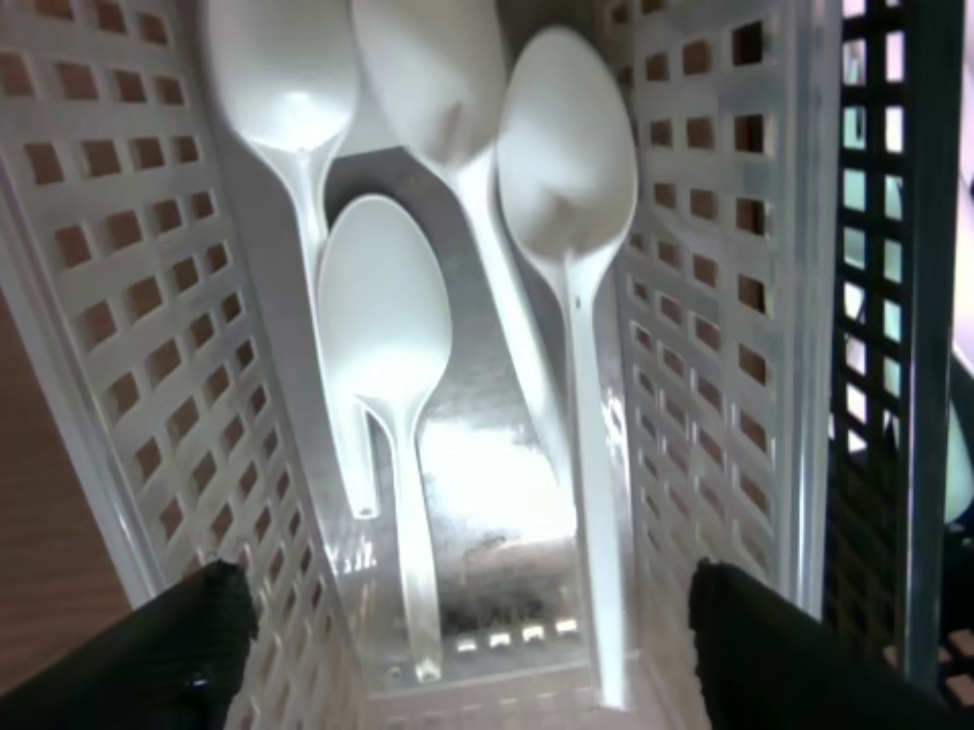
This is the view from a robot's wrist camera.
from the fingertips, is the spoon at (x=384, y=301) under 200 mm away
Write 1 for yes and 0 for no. 1
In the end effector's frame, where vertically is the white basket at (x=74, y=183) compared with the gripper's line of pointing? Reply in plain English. Seen from the wrist camera, the white basket at (x=74, y=183) sits off the gripper axis vertically, at 51 mm up.
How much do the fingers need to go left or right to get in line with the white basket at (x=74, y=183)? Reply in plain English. The side offset from the fingertips to the white basket at (x=74, y=183) works out to 64 mm left.
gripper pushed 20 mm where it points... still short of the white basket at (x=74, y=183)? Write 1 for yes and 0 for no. 1
